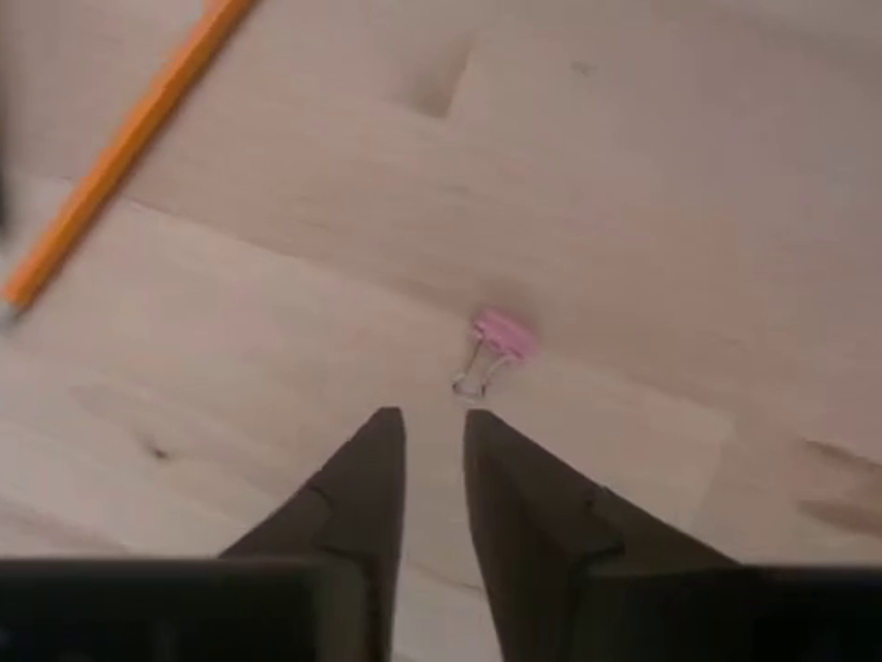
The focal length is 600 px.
tool tip to the binder clip at pixel x=493, y=346 ... 0.053 m.
planar fingertip move to the pencil at pixel x=122, y=149 ... Left by 0.081 m, then up by 0.044 m.
the pencil at pixel x=122, y=149 forward offset from fingertips along the tool axis ... 0.072 m.
